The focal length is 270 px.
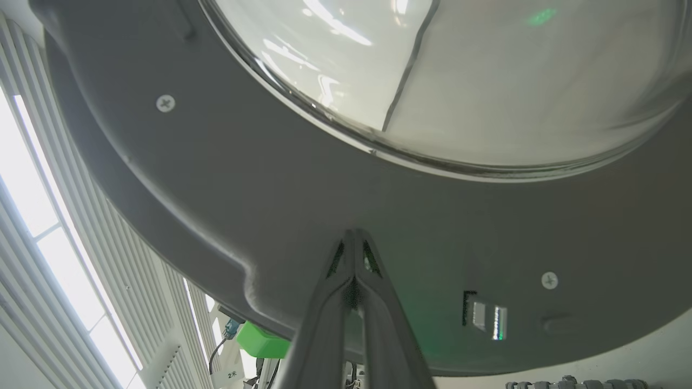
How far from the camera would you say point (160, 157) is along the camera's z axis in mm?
127
